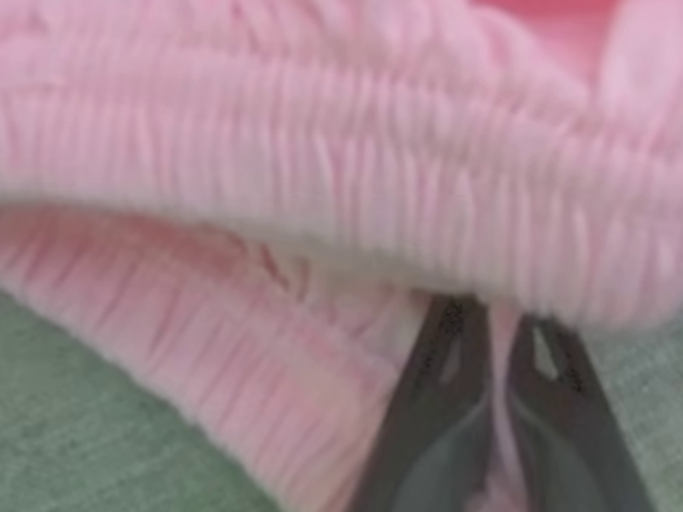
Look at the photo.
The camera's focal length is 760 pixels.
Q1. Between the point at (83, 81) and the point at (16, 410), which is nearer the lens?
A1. the point at (83, 81)

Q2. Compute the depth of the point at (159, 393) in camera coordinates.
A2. ~10.1 cm

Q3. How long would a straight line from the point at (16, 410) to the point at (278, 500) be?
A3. ~3.6 cm

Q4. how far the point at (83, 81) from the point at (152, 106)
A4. ~0.7 cm

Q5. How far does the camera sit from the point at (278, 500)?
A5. ~9.7 cm

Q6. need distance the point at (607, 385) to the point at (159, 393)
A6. ~6.0 cm

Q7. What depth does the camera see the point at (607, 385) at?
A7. ~10.2 cm

